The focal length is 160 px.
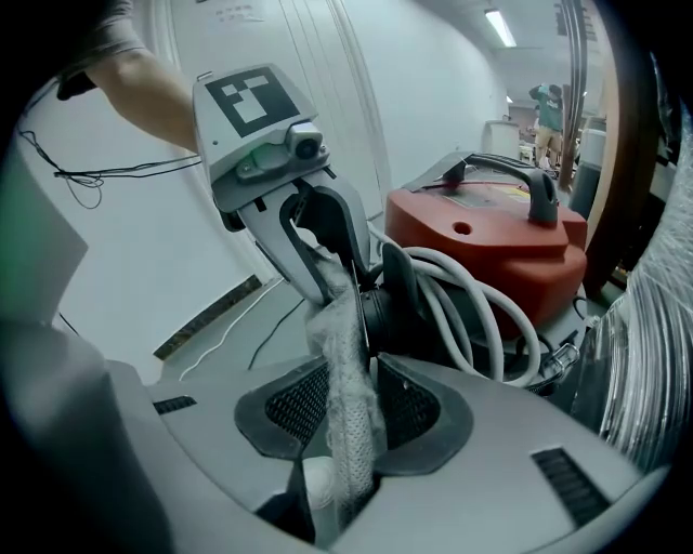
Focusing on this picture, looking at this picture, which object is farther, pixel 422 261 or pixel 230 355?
pixel 230 355

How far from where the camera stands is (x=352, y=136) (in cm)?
79.4

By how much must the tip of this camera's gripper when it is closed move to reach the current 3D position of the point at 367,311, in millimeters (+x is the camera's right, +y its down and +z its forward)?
(18, -28, 8)

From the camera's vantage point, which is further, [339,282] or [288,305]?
[288,305]

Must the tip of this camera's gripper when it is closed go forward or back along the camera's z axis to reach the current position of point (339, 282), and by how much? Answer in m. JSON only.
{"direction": "forward", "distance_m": 0.023}

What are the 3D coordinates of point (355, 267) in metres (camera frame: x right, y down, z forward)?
(0.003, -0.007, 0.136)

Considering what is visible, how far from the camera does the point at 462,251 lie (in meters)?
0.089

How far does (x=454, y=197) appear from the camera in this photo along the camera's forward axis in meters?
0.132

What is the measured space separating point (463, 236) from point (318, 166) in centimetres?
12.4

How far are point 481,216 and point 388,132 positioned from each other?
1228mm

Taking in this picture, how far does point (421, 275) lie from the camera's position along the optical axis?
0.380 feet

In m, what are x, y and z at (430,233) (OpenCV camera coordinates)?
(0.057, -0.031, 0.110)

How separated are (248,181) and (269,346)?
62.5cm

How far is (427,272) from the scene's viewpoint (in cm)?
11.1

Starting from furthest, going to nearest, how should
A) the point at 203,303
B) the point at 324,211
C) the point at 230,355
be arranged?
1. the point at 203,303
2. the point at 230,355
3. the point at 324,211

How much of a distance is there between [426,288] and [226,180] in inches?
6.25

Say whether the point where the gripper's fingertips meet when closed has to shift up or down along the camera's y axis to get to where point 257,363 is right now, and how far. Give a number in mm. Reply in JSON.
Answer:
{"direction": "down", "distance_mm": 268}

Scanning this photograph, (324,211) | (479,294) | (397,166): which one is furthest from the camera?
(397,166)

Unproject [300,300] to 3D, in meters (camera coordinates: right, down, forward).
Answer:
(-0.236, 0.112, 0.717)

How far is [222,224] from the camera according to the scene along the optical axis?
0.649 meters

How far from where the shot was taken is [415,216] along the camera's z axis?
119 mm

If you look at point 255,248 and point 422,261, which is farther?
point 255,248

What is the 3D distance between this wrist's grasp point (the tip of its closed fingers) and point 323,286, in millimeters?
51

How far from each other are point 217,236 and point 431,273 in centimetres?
92.5

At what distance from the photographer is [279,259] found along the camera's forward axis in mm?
112

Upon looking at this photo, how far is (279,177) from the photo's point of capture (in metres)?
0.105
